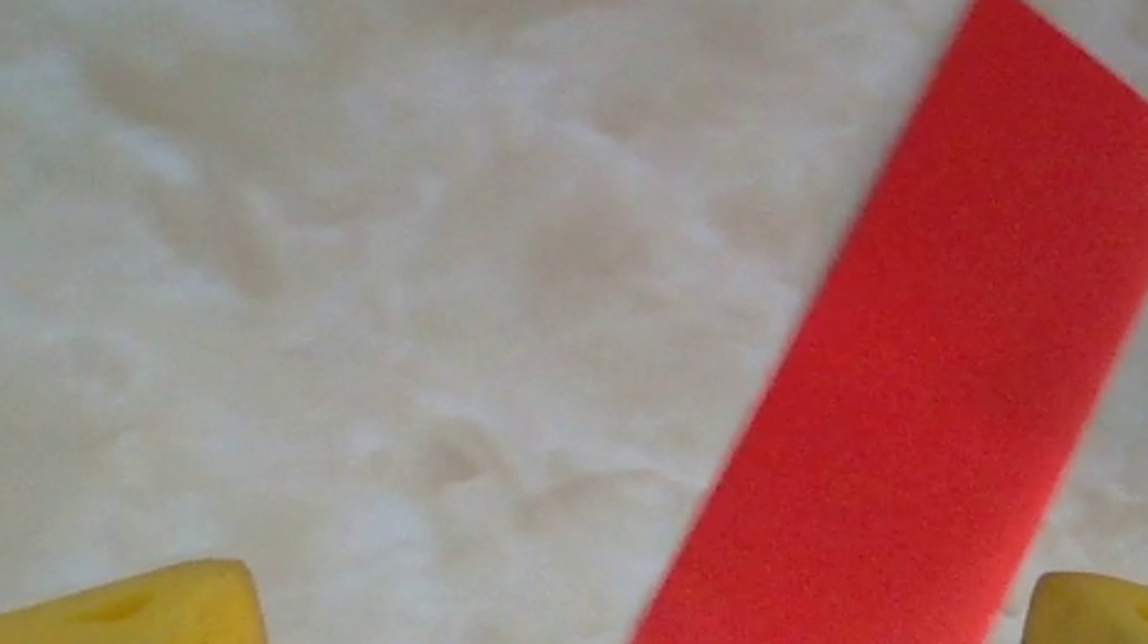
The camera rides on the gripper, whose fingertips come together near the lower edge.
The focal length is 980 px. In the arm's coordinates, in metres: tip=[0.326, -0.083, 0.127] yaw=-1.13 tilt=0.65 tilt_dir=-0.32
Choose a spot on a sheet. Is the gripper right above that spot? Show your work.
Sheet: at (924, 405)
Going straight down, the gripper lands at: (380, 430)
Offset right in the image: about 0.139 m
Offset up in the image: about -0.003 m
Image right, in the arm's axes = (cos(yaw), sin(yaw)) = (cos(-1.13), sin(-1.13)) = (0.427, -0.904)
Image up, in the arm's axes = (-sin(yaw), cos(yaw)) = (0.904, 0.427)
Move = offset right * image right + offset up * image up = 0.139 * (0.427, -0.904) + (-0.003) * (0.904, 0.427) = (0.057, -0.127) m
Target = tip + move = (0.326, -0.083) + (0.057, -0.127) = (0.383, -0.210) m
Distance to move = sqrt(0.057^2 + (-0.127)^2) = 0.139 m
Lined up (within 0.02 m)? 0.139 >= 0.02, so no
